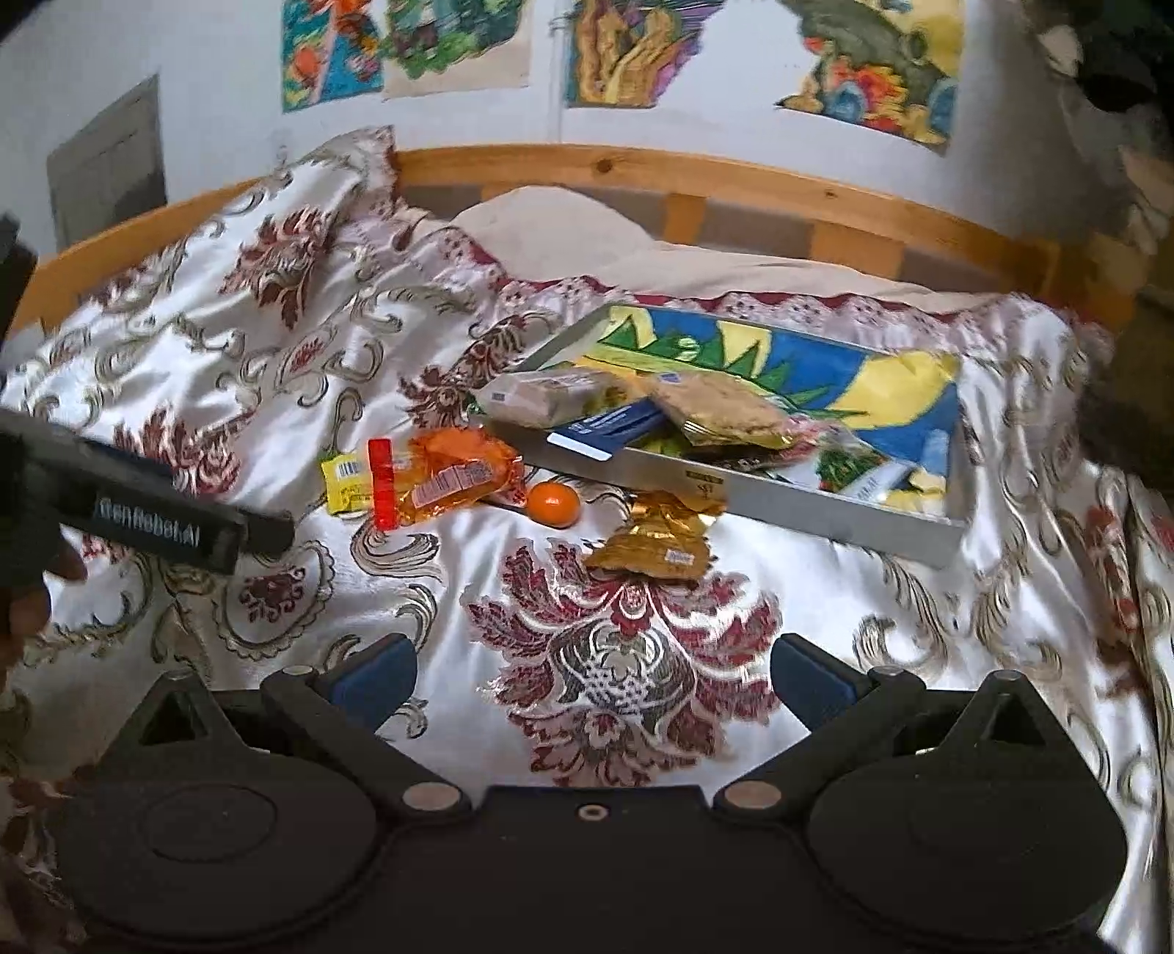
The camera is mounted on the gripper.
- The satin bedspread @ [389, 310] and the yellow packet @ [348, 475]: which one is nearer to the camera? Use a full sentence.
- Of the satin bedspread @ [389, 310] and the yellow packet @ [348, 475], nearest the camera position is the yellow packet.
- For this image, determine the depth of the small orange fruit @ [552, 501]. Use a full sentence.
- The small orange fruit @ [552, 501] has a depth from the camera of 34.1 cm.
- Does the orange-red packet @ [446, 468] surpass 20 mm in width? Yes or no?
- Yes.
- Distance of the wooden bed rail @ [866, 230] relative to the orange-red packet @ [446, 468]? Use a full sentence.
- In the real scene, the orange-red packet @ [446, 468] and the wooden bed rail @ [866, 230] are separated by 57.5 cm, point to point.
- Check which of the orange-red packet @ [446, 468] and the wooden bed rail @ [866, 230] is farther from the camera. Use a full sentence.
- Of the orange-red packet @ [446, 468] and the wooden bed rail @ [866, 230], the camera is farther from the wooden bed rail.
